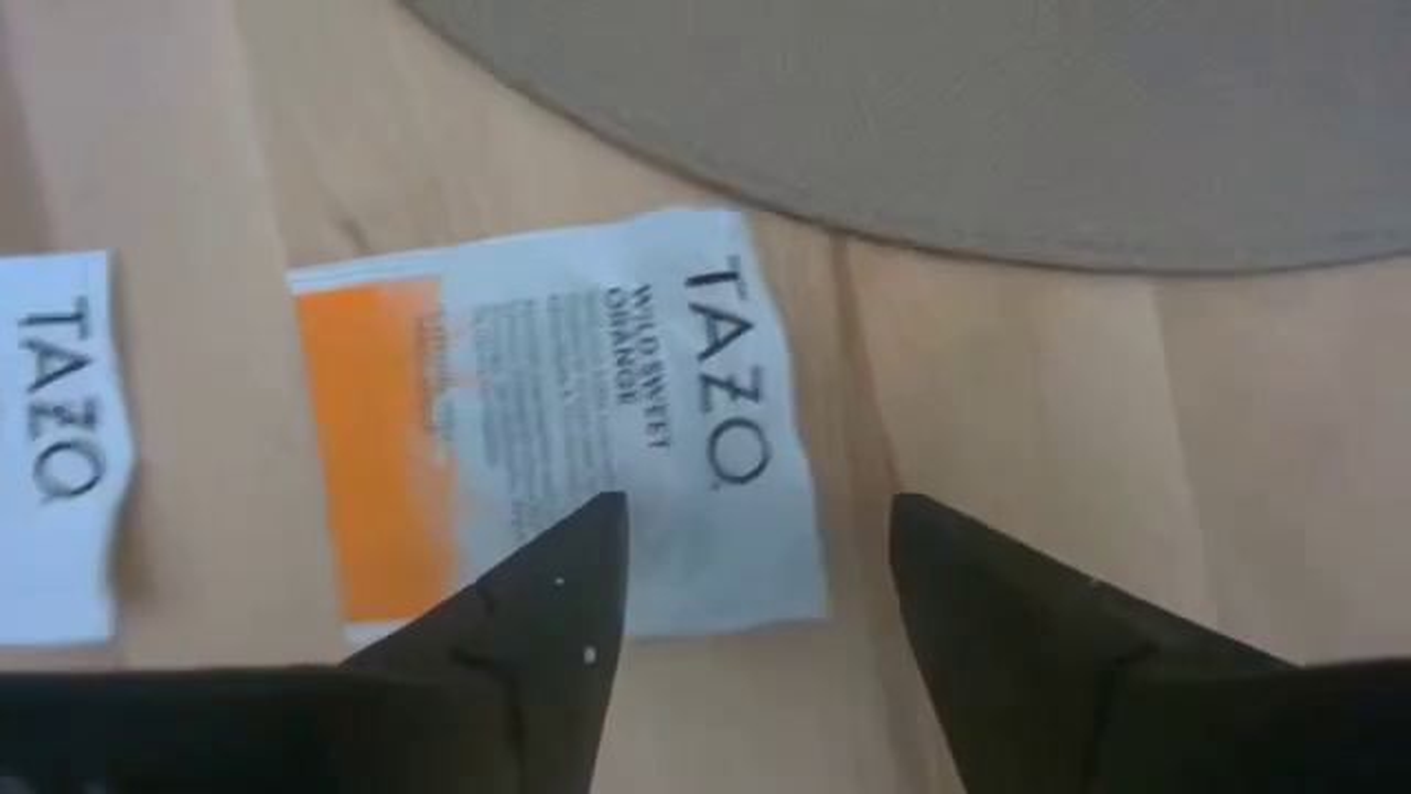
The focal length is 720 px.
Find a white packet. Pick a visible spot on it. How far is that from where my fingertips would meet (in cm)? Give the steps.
Where the fingertips would meet: at (770, 522), depth: about 10.9 cm
White packet: at (67, 437), depth: about 12.3 cm
Forward = object depth - fingertip depth = 12.3 - 10.9 = 1.4 cm
Right of the fingertips: about -12.1 cm
Down from the fingertips: about -1.2 cm
Distance = sqrt(forward^2 + right^2 + down^2) = sqrt(1.4^2 + (-12.1)^2 + (-1.2)^2) = 12.2 cm
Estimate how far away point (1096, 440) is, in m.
0.11
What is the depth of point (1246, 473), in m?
0.11
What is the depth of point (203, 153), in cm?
12.2
